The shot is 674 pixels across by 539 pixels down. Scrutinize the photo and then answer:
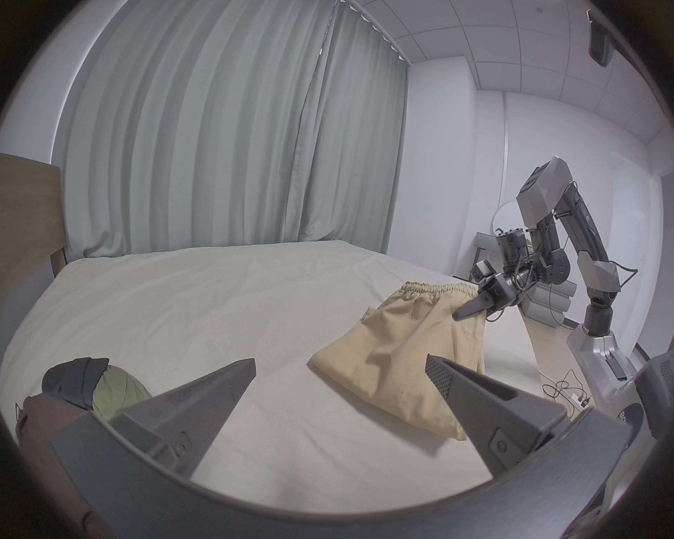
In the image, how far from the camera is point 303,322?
1.384 ft

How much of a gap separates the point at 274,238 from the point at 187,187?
0.671 metres

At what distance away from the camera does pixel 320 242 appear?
145.5 centimetres

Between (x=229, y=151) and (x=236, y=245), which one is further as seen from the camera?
(x=236, y=245)

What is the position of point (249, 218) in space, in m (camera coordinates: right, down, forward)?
(-0.561, -0.332, 1.092)

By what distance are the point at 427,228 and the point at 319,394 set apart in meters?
2.142

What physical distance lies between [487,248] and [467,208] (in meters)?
0.555

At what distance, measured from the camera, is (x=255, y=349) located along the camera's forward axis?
311 millimetres

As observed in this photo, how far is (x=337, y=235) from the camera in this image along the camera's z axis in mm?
1677

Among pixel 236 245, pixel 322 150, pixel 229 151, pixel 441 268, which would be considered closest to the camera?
pixel 229 151

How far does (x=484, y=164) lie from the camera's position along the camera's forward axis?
1766mm

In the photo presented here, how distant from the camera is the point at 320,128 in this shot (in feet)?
3.833

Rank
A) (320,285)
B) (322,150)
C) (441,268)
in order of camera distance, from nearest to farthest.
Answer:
(320,285) < (322,150) < (441,268)

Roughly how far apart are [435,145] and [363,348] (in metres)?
2.358

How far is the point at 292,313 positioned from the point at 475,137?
295.2 cm

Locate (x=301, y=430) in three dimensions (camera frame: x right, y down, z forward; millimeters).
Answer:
(-46, 211, 190)

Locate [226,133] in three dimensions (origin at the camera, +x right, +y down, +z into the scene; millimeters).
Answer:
(-618, -766, 775)

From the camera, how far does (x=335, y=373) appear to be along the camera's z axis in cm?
27.3

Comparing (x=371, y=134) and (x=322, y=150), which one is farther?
(x=371, y=134)

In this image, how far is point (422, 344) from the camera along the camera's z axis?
0.235 meters

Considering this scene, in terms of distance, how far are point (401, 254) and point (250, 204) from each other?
1.773m

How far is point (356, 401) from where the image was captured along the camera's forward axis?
0.802ft

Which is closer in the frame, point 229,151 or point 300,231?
point 229,151
